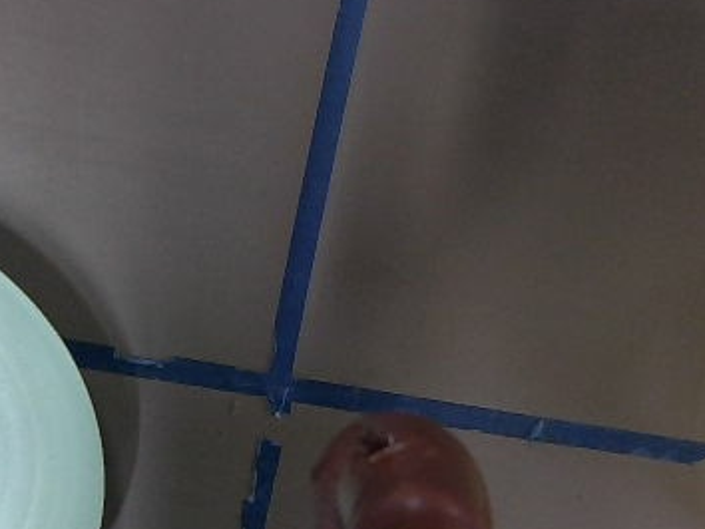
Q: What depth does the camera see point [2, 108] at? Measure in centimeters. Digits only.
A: 32.8
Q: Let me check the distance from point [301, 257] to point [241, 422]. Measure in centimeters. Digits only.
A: 6.9
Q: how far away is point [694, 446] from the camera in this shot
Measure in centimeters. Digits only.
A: 38.9
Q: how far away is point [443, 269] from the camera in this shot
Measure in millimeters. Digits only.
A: 361
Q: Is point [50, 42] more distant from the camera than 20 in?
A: No.
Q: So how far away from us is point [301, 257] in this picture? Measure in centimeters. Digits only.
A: 35.2
